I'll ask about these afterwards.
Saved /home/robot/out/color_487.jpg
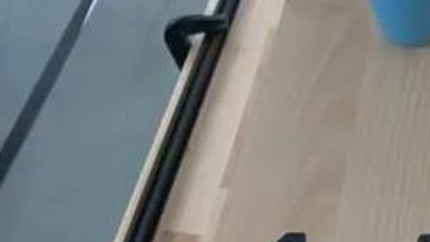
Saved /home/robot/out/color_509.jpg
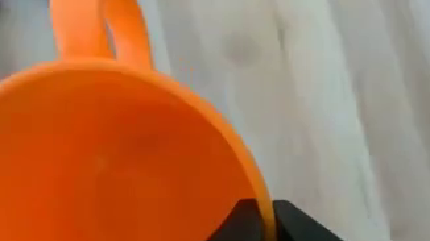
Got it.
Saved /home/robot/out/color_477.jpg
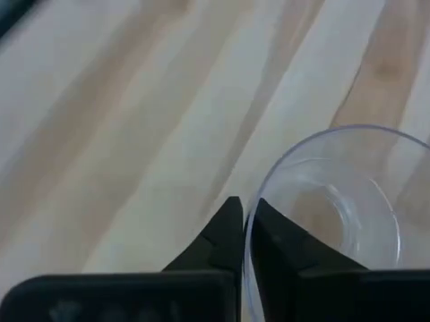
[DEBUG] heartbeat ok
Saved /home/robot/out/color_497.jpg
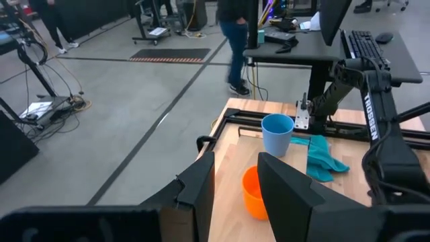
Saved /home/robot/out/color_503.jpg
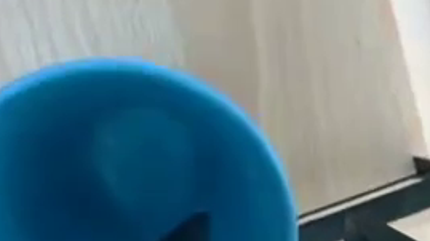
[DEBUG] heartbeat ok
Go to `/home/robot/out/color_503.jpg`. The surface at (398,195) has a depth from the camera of 0.2 m.
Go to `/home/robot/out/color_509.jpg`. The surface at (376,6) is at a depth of 0.4 m.
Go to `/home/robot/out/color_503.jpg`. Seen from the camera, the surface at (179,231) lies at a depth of 0.1 m.
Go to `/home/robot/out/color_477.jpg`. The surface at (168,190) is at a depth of 0.2 m.
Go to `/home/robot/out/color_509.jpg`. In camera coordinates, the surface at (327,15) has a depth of 0.3 m.
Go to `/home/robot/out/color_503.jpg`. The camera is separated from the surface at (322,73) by 0.2 m.
